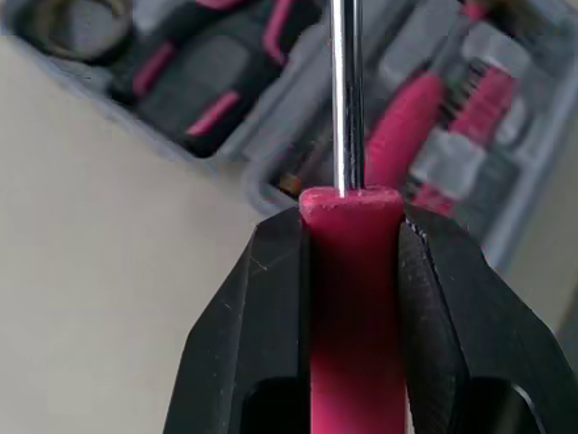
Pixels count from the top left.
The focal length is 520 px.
How far off is the case seen at column 557, row 33 from whoever took this picture? (in mm) Don't use digits. Two hundred seventy-seven millimetres.
How far off is point column 402, row 112 from whoever took this picture? (in mm) Don't use digits. Two hundred forty-seven millimetres.
How far off is point column 393, row 379 from whoever took this picture? (in mm) Don't use digits. Ninety-one millimetres.
How far off is point column 196, row 63 from whoever took this picture? (in mm) Don't use digits. Two hundred thirty-five millimetres.
